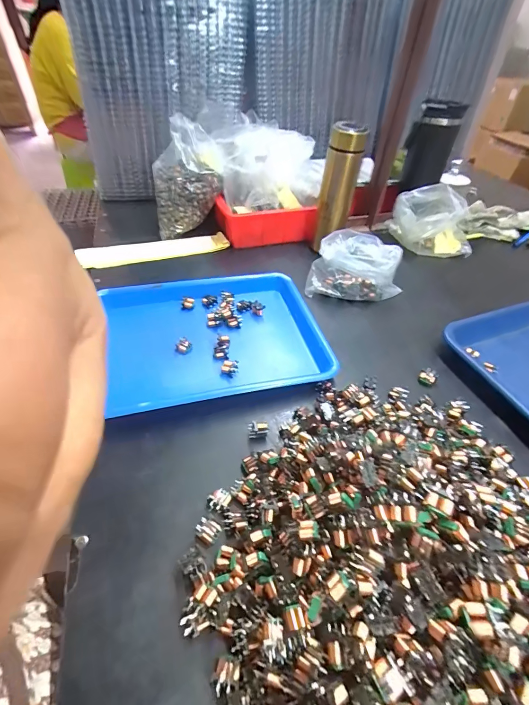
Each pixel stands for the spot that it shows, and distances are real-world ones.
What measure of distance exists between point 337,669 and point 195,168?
2.395 feet

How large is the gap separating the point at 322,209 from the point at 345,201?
45 millimetres

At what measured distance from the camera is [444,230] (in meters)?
0.685

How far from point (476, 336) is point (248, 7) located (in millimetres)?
854

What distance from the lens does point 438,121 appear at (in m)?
0.655

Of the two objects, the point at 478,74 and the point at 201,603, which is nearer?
the point at 201,603

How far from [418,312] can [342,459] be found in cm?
40.5

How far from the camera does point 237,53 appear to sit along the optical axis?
2.322 ft

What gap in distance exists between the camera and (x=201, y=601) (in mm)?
274

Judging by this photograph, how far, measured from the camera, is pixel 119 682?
0.838 feet

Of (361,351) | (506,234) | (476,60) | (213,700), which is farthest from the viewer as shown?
(476,60)

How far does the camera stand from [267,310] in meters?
0.573

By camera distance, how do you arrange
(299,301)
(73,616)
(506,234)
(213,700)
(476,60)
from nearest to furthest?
1. (213,700)
2. (73,616)
3. (299,301)
4. (506,234)
5. (476,60)

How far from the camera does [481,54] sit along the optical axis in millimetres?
849

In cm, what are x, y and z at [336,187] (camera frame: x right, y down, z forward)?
(13.1, -30.0, 61.3)

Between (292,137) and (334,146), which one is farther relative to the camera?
(292,137)

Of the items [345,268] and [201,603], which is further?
[345,268]

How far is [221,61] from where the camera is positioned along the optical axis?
72.1 centimetres

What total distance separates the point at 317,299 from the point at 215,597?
46.3 cm

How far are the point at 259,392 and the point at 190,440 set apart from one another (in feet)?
0.346

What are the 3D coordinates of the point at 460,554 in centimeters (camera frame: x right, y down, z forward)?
(14.1, 14.5, 24.3)

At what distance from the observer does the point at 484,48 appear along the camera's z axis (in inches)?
33.02

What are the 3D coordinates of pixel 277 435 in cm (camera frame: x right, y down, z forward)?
(1.7, 10.2, 41.5)
